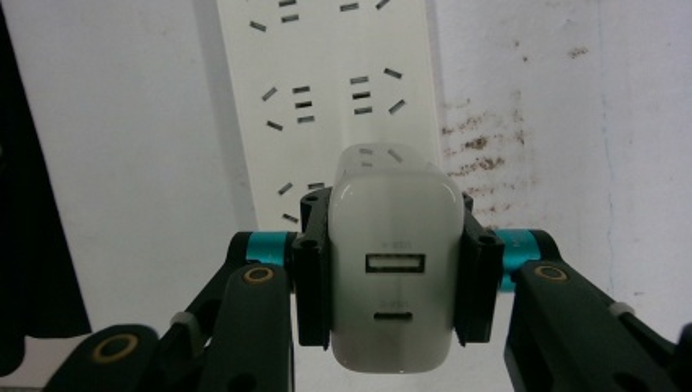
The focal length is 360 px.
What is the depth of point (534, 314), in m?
0.062
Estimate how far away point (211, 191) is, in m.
0.197
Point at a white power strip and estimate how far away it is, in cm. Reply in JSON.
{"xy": [330, 66], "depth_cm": 15.0}
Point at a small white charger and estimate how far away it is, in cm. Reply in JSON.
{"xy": [397, 200], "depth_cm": 7.9}
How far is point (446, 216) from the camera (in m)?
0.080
